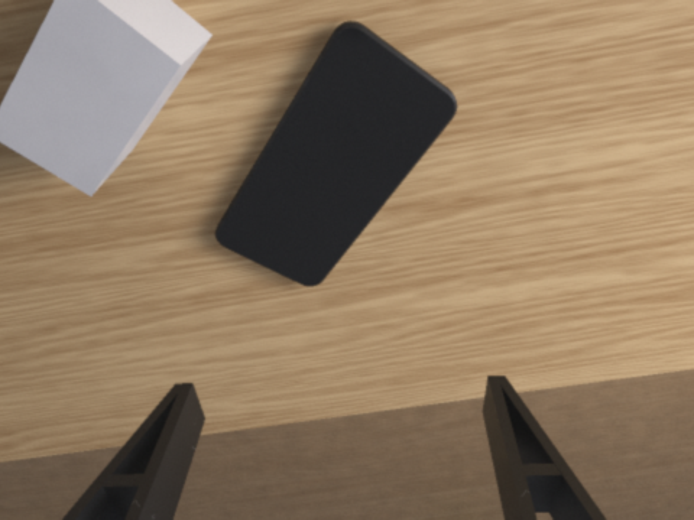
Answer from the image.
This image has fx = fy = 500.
Report the depth value at the point at 431,109.
[A] 257 mm [B] 976 mm [C] 501 mm
-> [A] 257 mm
Report the depth value at the block at 96,84.
[A] 107 mm [B] 420 mm [C] 212 mm
-> [C] 212 mm
Report the depth value at the phone at 336,156.
[A] 511 mm [B] 275 mm
-> [B] 275 mm
Report the depth value at the point at 606,409.
[A] 1595 mm [B] 857 mm
-> [A] 1595 mm
Report the depth value at the point at 414,262.
[A] 327 mm [B] 515 mm
-> [A] 327 mm
Report the depth value at the point at 615,42.
[A] 59 mm [B] 29 mm [C] 120 mm [D] 242 mm
-> [D] 242 mm
